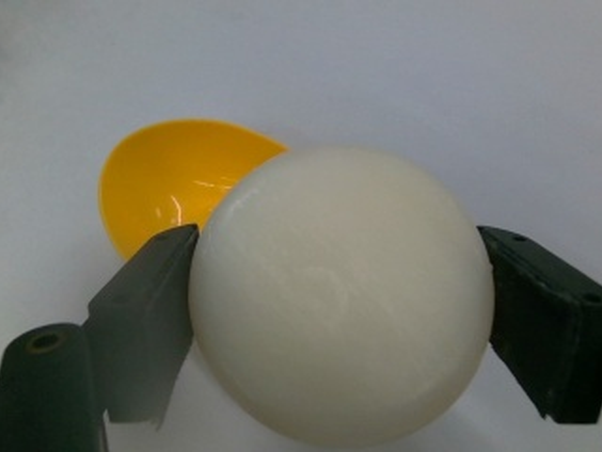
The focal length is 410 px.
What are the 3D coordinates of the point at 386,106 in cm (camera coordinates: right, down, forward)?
(5.0, -7.0, 23.9)

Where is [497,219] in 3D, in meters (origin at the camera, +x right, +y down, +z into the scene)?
(0.098, -0.003, 0.203)

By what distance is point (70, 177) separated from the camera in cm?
24.4

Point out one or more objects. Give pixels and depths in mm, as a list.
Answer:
- cream ball [339,290]: 74 mm
- orange bowl [160,189]: 187 mm

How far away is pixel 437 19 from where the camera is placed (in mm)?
262

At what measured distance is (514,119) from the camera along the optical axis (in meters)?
0.225

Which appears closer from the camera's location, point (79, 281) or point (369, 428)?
point (369, 428)

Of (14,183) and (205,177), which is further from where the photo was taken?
(14,183)

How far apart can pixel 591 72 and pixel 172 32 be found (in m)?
0.267

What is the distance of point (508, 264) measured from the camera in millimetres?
81

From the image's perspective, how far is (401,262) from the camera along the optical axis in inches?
2.97

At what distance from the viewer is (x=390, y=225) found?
7.7 cm

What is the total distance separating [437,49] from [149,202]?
0.194m

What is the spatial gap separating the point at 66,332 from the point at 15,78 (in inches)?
11.88

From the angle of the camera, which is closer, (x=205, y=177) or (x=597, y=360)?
(x=597, y=360)

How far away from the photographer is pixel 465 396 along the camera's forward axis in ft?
0.566

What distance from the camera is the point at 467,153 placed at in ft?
0.721

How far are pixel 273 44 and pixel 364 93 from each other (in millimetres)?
73
